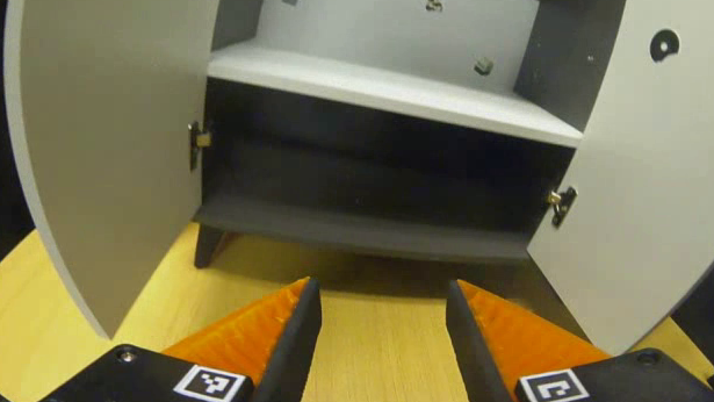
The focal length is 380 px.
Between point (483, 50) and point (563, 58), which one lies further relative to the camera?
point (483, 50)

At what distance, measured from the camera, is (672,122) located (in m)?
0.248

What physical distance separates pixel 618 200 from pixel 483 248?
0.182 m

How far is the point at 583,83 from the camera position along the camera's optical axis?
409 mm

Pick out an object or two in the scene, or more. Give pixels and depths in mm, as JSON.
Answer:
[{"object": "counter", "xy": [369, 366], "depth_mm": 410}]

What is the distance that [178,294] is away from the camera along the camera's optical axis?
0.445 m

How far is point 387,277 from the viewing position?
54.8cm

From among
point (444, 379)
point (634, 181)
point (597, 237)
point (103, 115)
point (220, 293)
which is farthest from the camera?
point (220, 293)

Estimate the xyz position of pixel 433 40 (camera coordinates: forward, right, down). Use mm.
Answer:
(578, 132, -315)

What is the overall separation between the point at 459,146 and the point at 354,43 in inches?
11.05

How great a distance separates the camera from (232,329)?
0.373 ft

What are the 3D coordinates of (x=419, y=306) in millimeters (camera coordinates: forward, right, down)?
(506, 84, 172)

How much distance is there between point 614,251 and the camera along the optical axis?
1.040ft

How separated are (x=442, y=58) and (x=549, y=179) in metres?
0.317

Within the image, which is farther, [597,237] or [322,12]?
[322,12]

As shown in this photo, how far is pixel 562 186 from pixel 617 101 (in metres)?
0.142

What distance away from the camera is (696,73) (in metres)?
0.212

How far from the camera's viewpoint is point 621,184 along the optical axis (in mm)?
318
